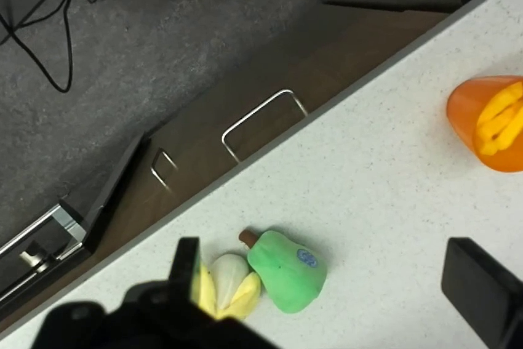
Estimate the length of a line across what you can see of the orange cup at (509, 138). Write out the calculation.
Physical size ~ 7.9 cm
Endpoints: (509, 76), (509, 172)
Size in the image = 172 - 76 = 96 px
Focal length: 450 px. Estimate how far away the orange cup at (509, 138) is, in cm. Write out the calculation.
Depth = focal length * physical size / size in the image = 450 * 7.9 / 96 = 37.0 cm
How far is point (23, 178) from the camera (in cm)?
144.5
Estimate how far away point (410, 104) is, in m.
0.43
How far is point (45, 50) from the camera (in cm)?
126.8
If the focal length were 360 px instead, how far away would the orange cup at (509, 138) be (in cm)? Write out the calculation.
Depth = focal length * physical size / size in the image = 360 * 7.9 / 96 = 29.6 cm
